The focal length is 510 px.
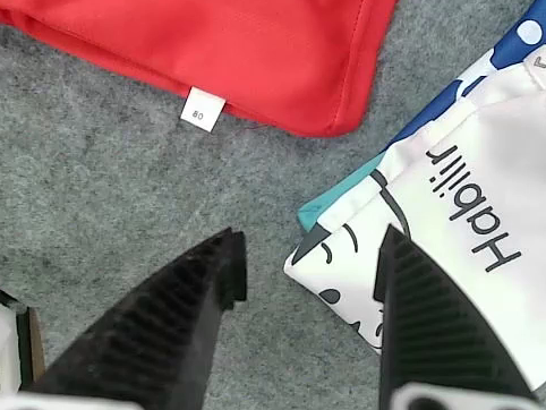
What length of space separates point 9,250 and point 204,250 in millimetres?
170

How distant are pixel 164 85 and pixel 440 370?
0.175 metres

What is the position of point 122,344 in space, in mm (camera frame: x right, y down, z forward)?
(-27, 25, 95)

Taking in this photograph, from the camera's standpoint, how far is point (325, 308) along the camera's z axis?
0.299 m

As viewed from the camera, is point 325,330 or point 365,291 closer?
point 365,291

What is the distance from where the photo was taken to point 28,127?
23.5 cm

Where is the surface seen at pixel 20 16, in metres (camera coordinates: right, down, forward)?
(-0.101, -0.075, 0.204)

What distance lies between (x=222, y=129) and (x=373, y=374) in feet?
0.599

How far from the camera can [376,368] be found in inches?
12.74

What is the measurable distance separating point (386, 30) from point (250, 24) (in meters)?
0.068

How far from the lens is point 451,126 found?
219 millimetres

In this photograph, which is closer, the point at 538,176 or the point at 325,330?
the point at 538,176

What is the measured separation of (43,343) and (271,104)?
17.4 cm

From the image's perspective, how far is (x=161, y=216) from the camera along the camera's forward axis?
0.857ft

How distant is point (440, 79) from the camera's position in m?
0.253

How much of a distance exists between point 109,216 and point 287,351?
0.130 metres

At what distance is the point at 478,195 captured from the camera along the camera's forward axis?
9.11 inches

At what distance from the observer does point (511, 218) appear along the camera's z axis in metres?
0.235

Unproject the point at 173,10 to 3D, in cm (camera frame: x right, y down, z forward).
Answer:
(-4.1, -8.0, 21.0)

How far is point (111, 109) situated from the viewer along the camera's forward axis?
0.237 meters
